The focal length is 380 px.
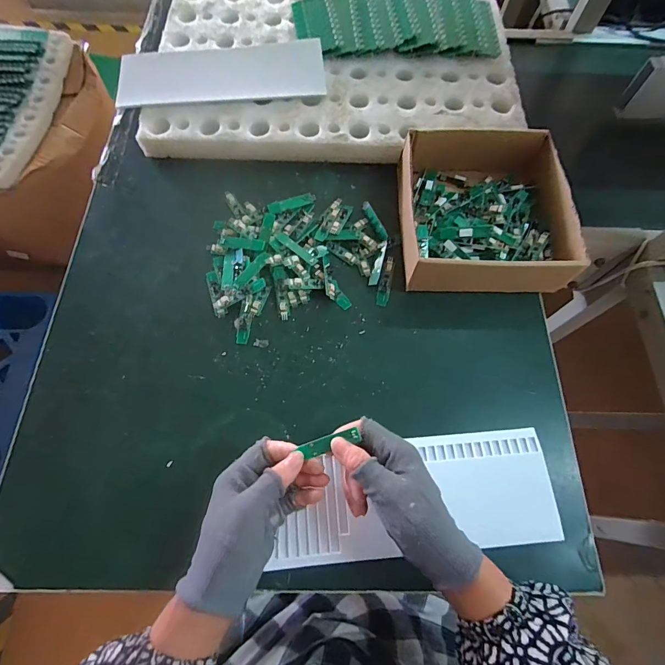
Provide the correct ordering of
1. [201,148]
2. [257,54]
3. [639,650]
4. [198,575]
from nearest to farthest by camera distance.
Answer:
[198,575] → [201,148] → [257,54] → [639,650]

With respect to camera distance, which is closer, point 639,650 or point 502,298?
point 502,298

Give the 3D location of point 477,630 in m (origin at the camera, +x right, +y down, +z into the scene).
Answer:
(0.112, 0.231, 0.298)

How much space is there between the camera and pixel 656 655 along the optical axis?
101.0cm

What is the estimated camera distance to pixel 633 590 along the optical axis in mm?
1010

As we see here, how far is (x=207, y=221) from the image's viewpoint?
51.5cm

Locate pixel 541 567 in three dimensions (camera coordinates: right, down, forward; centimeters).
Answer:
(21.7, 24.3, 39.9)

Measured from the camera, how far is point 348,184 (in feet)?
1.78

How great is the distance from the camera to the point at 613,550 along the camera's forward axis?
1.03 m

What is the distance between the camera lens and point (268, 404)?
1.410 ft

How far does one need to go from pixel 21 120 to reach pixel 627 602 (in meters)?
2.06

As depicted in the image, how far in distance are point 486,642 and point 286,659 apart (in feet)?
0.63

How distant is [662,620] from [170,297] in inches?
54.34

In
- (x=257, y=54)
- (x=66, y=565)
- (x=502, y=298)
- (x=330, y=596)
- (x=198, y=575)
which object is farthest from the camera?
(x=257, y=54)

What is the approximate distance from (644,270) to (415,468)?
1.462ft

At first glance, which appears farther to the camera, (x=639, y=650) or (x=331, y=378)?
(x=639, y=650)

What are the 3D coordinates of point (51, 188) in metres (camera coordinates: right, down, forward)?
(-0.758, -0.390, 1.039)

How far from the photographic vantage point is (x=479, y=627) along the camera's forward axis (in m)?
0.30

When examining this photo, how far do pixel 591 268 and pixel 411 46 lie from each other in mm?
437

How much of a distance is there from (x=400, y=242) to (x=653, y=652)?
1327mm

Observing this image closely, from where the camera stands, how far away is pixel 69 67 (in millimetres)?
1129

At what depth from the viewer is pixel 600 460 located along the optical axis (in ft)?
3.34

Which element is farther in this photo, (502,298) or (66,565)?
(502,298)
